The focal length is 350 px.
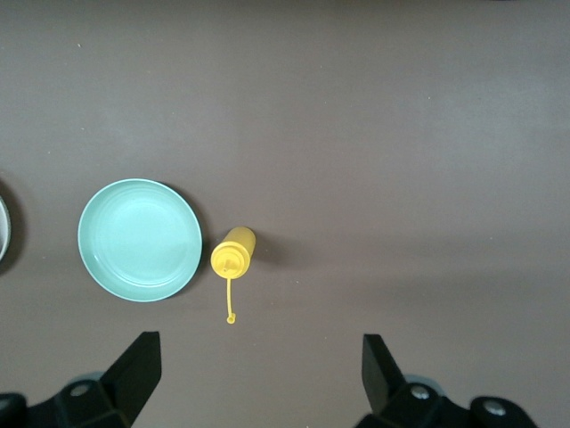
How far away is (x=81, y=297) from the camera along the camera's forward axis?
0.59 m

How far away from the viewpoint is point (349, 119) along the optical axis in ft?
1.74

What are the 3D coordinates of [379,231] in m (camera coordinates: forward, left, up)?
(0.554, -0.149, -0.025)

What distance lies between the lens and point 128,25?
1.709 feet

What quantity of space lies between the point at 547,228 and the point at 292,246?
1.343ft

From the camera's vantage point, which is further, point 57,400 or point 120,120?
point 120,120

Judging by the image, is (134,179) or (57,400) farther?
(134,179)

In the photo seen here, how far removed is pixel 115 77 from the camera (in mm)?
532

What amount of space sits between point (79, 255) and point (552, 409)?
0.85 meters

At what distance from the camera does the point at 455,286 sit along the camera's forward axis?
0.56 metres

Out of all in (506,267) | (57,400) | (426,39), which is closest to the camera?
(57,400)

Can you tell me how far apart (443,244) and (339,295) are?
0.19 meters

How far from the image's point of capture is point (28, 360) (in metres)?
0.60

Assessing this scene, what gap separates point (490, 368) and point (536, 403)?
104 mm

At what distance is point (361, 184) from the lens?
0.54m

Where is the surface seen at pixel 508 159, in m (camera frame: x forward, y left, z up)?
(0.533, -0.344, 0.088)

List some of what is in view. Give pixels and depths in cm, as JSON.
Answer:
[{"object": "squeeze bottle", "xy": [233, 253], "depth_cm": 41.1}, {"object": "mint-green plate", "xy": [138, 239], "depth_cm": 56.1}]

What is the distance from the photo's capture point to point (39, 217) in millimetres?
568
